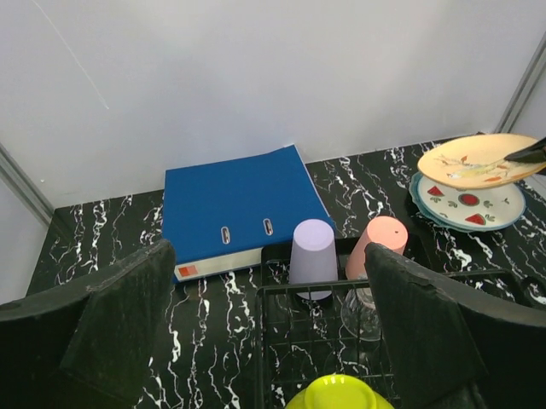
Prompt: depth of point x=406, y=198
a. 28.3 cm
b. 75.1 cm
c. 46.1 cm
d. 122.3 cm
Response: b.

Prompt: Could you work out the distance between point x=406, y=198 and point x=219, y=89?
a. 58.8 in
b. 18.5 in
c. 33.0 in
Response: b.

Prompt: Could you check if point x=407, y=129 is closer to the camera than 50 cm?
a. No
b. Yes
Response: a.

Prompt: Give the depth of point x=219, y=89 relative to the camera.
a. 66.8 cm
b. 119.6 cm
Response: a.

